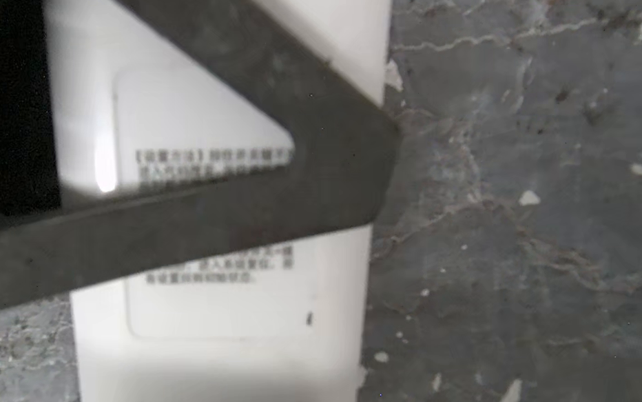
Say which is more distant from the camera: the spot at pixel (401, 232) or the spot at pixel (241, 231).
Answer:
the spot at pixel (401, 232)
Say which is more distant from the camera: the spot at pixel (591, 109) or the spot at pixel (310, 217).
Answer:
the spot at pixel (591, 109)
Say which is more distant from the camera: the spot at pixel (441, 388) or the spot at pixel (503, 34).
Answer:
the spot at pixel (503, 34)
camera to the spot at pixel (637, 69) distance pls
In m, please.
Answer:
about 0.140 meters
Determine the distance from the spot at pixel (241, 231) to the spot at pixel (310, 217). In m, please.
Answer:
about 0.011 meters
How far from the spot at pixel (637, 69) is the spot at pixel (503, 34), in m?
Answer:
about 0.033 meters
